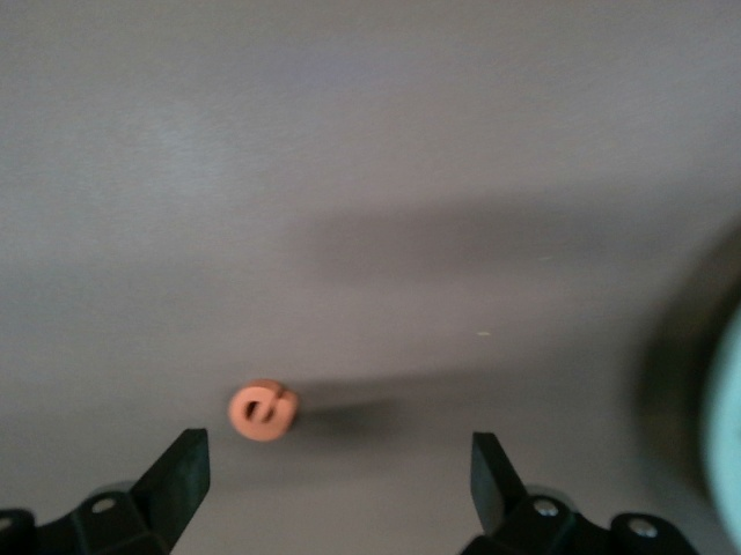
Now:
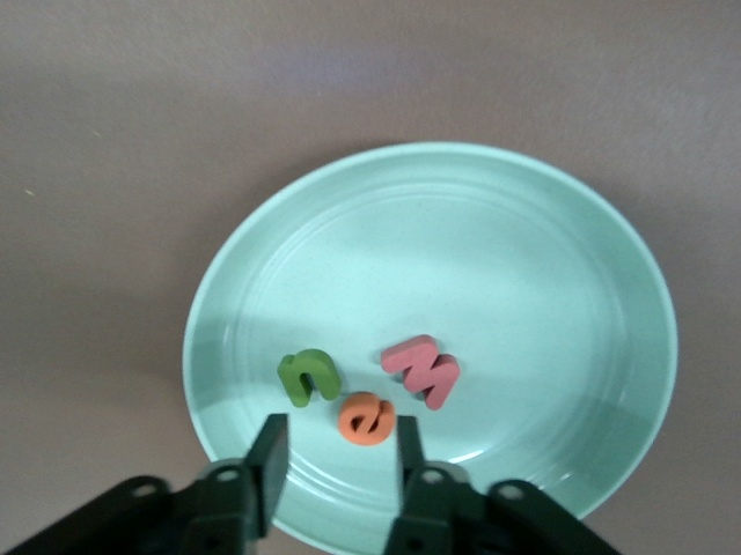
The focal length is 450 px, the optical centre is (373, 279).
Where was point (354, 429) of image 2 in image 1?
out of view
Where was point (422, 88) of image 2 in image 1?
out of view
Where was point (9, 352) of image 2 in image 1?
[464, 500]
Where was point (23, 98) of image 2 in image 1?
[475, 249]
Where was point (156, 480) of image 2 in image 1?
on the gripper
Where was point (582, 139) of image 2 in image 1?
out of view
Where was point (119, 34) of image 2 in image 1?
[560, 164]
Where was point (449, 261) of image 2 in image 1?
out of view
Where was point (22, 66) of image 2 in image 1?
[474, 221]
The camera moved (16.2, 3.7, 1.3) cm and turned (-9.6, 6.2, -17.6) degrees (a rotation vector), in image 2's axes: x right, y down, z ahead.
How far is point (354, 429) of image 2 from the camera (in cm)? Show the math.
In image 1: out of view, so can't triangulate
Depth ≈ 20.8 cm
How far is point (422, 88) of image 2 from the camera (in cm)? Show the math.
In image 1: out of view, so can't triangulate
Depth ≈ 16.7 cm
